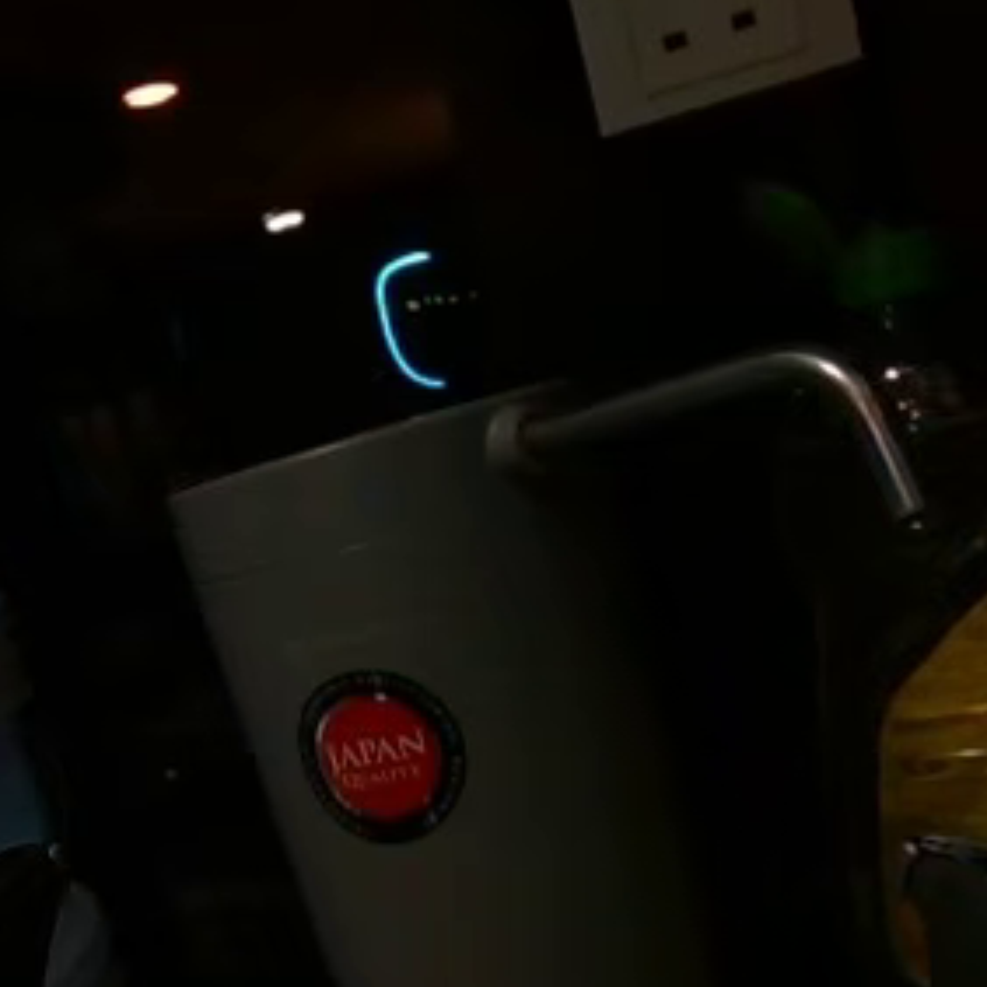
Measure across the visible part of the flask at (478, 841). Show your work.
Real size ≈ 10.4 cm
Endpoints: (307, 902), (667, 775)
Apparent size = √((667 − 307)² + (902 − 775)²) = 382 px
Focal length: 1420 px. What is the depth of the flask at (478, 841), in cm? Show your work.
Depth = focal length × real size ÷ apparent size = 1420 × 10.4 ÷ 382 = 38.7 cm
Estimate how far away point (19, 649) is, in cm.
40.1
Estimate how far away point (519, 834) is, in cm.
36.2
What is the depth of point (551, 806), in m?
0.362
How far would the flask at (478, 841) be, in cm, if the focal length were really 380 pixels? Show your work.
Depth = focal length × real size ÷ apparent size = 380 × 10.4 ÷ 382 = 10.3 cm
